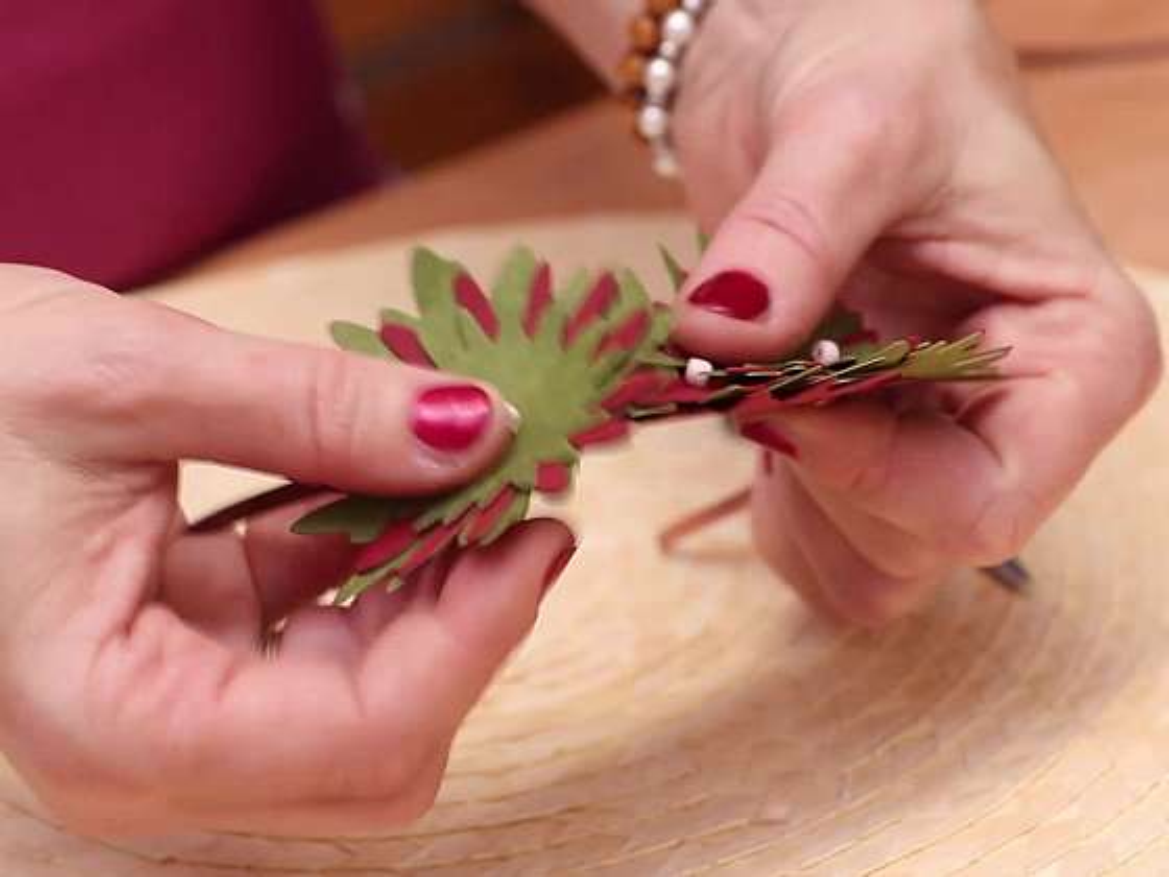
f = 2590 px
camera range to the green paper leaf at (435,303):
41.4 cm
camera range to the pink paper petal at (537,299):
41.4 cm
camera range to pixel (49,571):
38.4 cm
